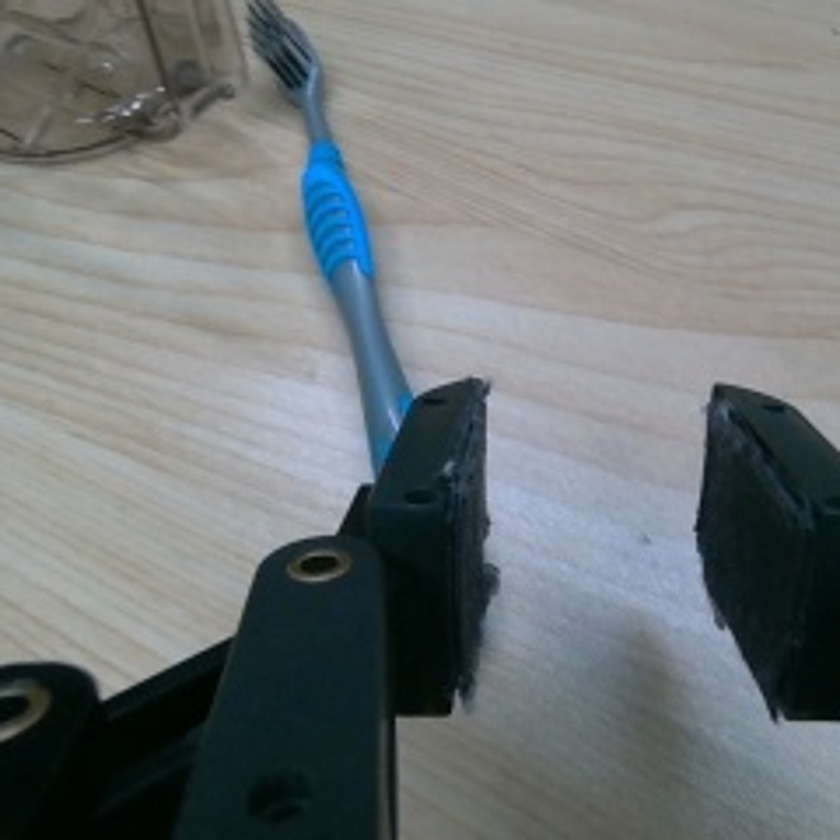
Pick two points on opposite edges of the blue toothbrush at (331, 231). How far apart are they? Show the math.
Physical span ≈ 1.2 cm
Edges: (312, 237), (365, 221)
Span in pixels = √((365 − 312)² + (237 − 221)²) = 55 px
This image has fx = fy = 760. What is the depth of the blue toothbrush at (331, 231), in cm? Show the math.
Distance = focal length × physical span ÷ span in pixels = 760 × 1.2 ÷ 55 = 16.6 cm
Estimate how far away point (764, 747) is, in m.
0.12
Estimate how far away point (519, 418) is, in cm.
15.0
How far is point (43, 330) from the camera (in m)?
0.16
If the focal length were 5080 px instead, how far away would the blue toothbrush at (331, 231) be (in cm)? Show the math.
Distance = focal length × physical span ÷ span in pixels = 5080 × 1.2 ÷ 55 = 110.8 cm
